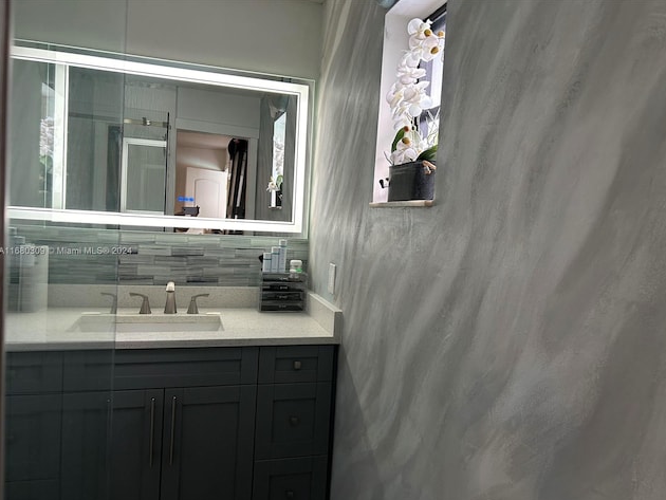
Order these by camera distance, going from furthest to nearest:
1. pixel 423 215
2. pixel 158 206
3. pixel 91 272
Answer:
1. pixel 158 206
2. pixel 423 215
3. pixel 91 272

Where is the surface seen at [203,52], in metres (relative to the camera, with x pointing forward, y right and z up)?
(2.46, -0.64, 0.97)

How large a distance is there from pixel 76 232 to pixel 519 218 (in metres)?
0.90

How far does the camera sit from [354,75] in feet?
6.64

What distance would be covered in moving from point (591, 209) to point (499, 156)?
287 mm

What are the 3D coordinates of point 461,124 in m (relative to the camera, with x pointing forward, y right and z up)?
(1.19, 0.31, 0.30)

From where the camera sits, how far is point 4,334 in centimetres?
45

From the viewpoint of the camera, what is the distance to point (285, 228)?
8.67 feet

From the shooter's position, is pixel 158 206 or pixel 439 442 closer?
pixel 439 442

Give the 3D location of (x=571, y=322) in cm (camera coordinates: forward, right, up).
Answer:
(82, 39, -12)

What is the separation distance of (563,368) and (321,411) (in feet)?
4.68

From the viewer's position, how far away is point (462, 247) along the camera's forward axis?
1169 millimetres

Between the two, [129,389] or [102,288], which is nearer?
[102,288]

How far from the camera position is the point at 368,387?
1.74 m

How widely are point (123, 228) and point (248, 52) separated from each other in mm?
1075

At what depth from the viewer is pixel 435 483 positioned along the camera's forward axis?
1250 mm

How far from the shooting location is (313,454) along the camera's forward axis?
211cm

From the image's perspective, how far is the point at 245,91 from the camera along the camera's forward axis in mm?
2547

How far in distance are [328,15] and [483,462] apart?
217 centimetres

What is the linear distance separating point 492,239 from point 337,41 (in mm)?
1584

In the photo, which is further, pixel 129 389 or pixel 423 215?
pixel 129 389

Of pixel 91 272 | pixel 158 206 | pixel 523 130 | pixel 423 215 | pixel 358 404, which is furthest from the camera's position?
pixel 158 206

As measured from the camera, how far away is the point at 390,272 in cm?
157
